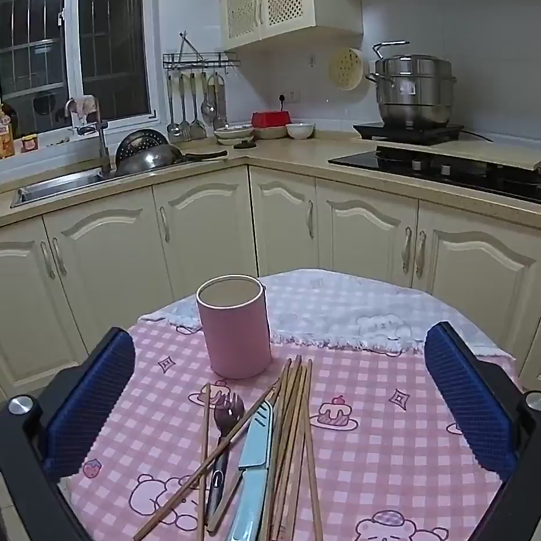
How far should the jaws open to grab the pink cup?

~0.077 m

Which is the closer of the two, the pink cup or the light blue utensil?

the light blue utensil

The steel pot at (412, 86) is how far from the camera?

~1.051 m

